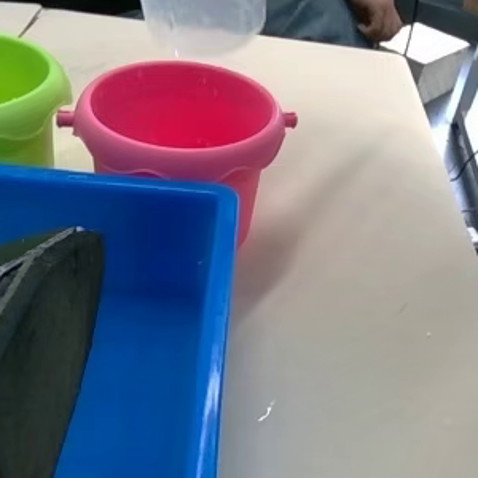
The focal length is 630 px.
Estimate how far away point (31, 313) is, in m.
0.07
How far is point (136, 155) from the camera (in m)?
0.31
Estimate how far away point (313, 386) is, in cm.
31.4
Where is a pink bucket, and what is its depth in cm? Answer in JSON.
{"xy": [193, 121], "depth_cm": 40.2}
